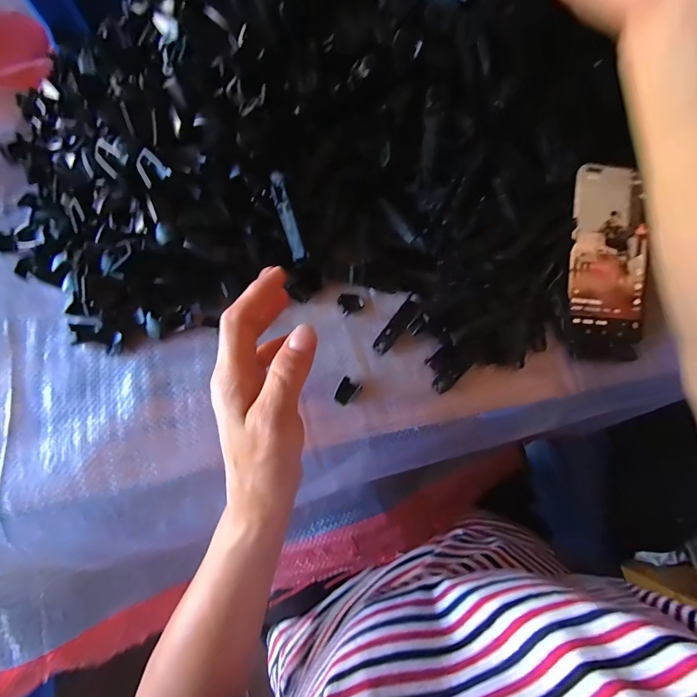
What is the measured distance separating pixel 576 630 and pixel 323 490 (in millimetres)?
185

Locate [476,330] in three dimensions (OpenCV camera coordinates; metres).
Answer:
(0.117, -0.016, 0.328)

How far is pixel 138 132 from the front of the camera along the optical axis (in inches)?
10.44

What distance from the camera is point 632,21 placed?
0.18 meters

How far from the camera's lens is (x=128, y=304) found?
0.988ft

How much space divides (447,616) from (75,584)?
31.4 centimetres

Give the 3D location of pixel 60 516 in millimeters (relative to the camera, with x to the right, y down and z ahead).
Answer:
(-233, 136, 288)

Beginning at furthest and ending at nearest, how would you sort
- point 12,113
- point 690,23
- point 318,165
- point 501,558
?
point 12,113 > point 501,558 > point 318,165 > point 690,23

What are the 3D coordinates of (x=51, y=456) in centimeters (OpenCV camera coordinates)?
(-24.0, 8.7, 28.8)

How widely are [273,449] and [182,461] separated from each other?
157mm

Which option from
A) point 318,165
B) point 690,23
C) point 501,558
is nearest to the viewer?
point 690,23

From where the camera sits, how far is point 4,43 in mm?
349

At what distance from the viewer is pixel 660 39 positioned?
0.567 feet

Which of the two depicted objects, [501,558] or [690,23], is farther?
[501,558]

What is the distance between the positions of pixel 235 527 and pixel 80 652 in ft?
0.76

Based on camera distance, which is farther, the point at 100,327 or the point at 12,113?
the point at 12,113

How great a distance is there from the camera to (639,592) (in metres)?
0.23

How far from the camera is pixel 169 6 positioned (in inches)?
9.72

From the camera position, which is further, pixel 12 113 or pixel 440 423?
pixel 12 113

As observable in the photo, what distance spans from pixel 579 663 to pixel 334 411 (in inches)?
8.18

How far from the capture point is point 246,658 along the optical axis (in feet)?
0.85

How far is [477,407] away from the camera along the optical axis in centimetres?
31.5

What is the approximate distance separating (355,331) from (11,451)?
29.9cm
